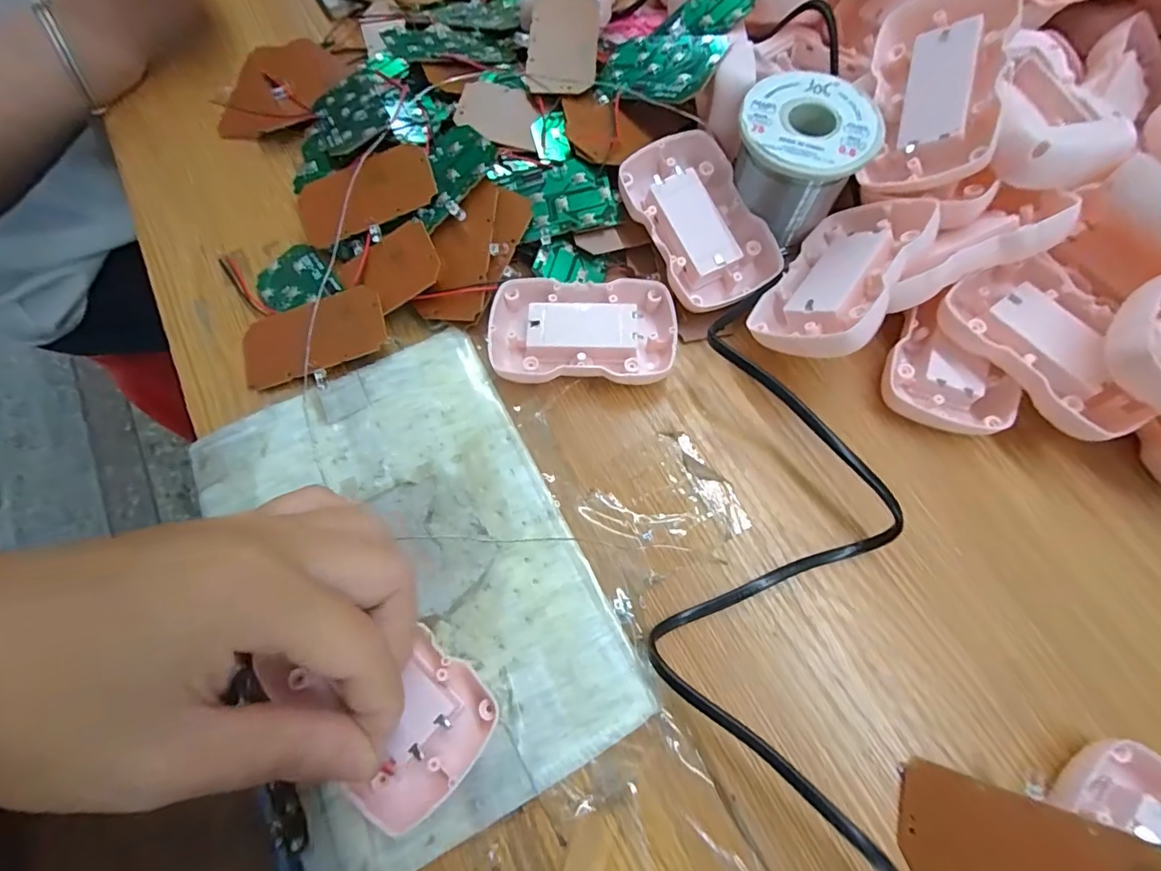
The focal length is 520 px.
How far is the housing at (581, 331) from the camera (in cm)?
25.7
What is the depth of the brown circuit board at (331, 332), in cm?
25.9
